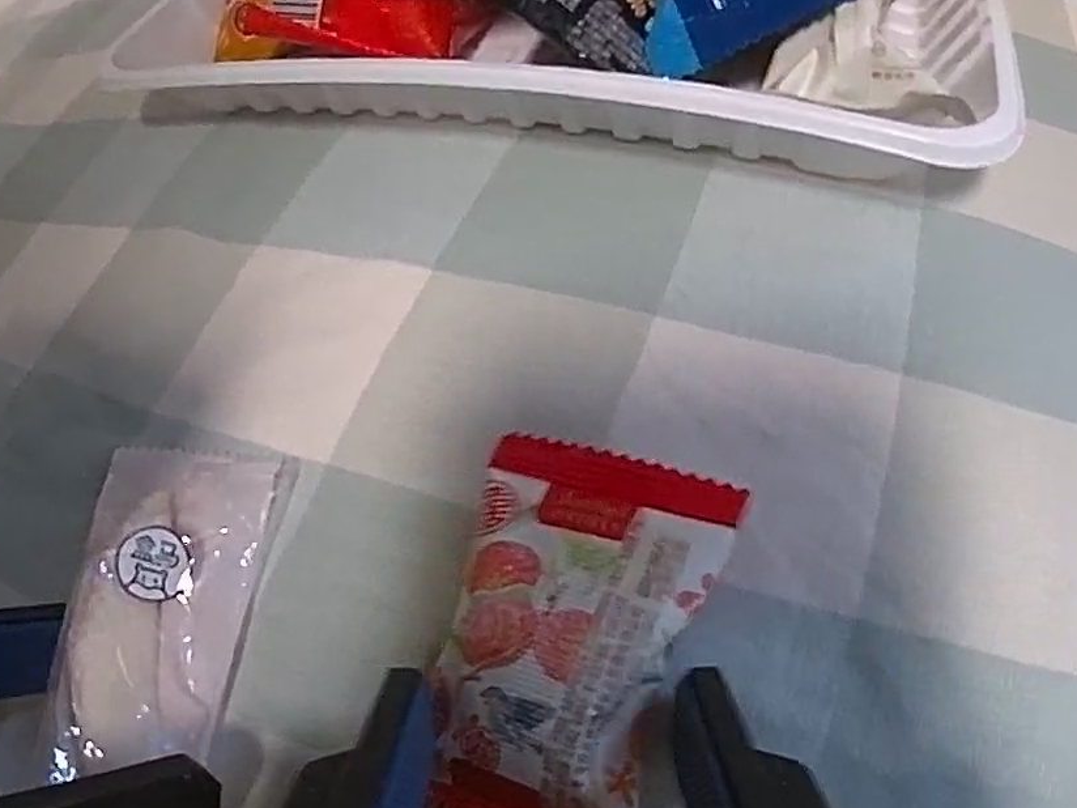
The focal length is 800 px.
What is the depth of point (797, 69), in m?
0.161
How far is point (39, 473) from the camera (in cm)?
17.4
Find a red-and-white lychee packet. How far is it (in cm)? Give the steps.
Position in the image: (595, 557)
Opposite edges: (456, 621), (657, 685)
Size in the image = √((657 − 456)² + (685 − 621)²) = 211 px
Actual size ≈ 3.4 cm
Depth = focal length × actual size / size in the image = 800 × 3.4 / 211 = 12.9 cm
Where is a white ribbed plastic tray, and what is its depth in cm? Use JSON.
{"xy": [943, 20], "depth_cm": 19.0}
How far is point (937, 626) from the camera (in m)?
0.129
